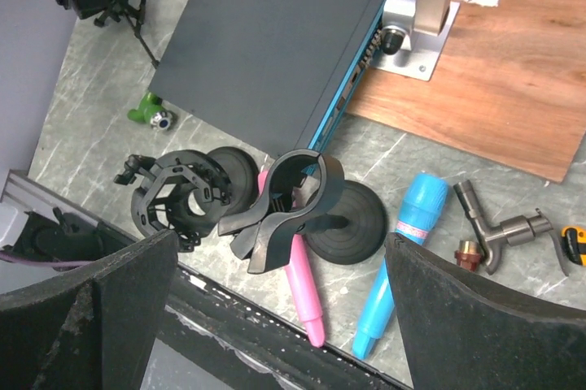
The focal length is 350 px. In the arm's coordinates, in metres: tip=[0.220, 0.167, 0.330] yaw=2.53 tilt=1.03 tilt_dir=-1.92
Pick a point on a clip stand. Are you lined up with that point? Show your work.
Clip stand: at (343, 214)
Going straight down, the gripper lands at: (387, 232)
Offset right in the image: about -0.053 m
Offset up in the image: about 0.023 m
Image right, in the arm's axes = (cos(yaw), sin(yaw)) = (cos(2.53), sin(2.53)) = (-0.819, 0.574)
Image up, in the arm's axes = (-sin(yaw), cos(yaw)) = (-0.574, -0.819)
Move = offset right * image right + offset up * image up = -0.053 * (-0.819, 0.574) + 0.023 * (-0.574, -0.819) = (0.030, -0.049) m
New position = tip + move = (0.220, 0.167) + (0.030, -0.049) = (0.250, 0.118) m
Distance to move = sqrt(0.030^2 + (-0.049)^2) = 0.057 m
Lined up (within 0.02 m)? 0.057 >= 0.02, so no
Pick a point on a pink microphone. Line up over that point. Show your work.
Pink microphone: at (299, 275)
Going straight down, the gripper lands at: (387, 232)
Offset right in the image: about -0.107 m
Offset up in the image: about -0.055 m
Image right, in the arm's axes = (cos(yaw), sin(yaw)) = (cos(2.53), sin(2.53)) = (-0.819, 0.574)
Image up, in the arm's axes = (-sin(yaw), cos(yaw)) = (-0.574, -0.819)
Move = offset right * image right + offset up * image up = -0.107 * (-0.819, 0.574) + (-0.055) * (-0.574, -0.819) = (0.119, -0.016) m
New position = tip + move = (0.220, 0.167) + (0.119, -0.016) = (0.339, 0.151) m
Distance to move = sqrt(0.119^2 + (-0.016)^2) = 0.120 m
Lined up before the move (within 0.02 m)? 0.120 >= 0.02, so no
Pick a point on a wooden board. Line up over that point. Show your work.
Wooden board: at (505, 103)
Going straight down, the gripper lands at: (387, 232)
Offset right in the image: about 0.135 m
Offset up in the image: about 0.145 m
Image right, in the arm's axes = (cos(yaw), sin(yaw)) = (cos(2.53), sin(2.53)) = (-0.819, 0.574)
Image up, in the arm's axes = (-sin(yaw), cos(yaw)) = (-0.574, -0.819)
Move = offset right * image right + offset up * image up = 0.135 * (-0.819, 0.574) + 0.145 * (-0.574, -0.819) = (-0.194, -0.041) m
New position = tip + move = (0.220, 0.167) + (-0.194, -0.041) = (0.026, 0.126) m
Distance to move = sqrt((-0.194)^2 + (-0.041)^2) = 0.198 m
Lined up before the move (within 0.02 m)? 0.198 >= 0.02, so no
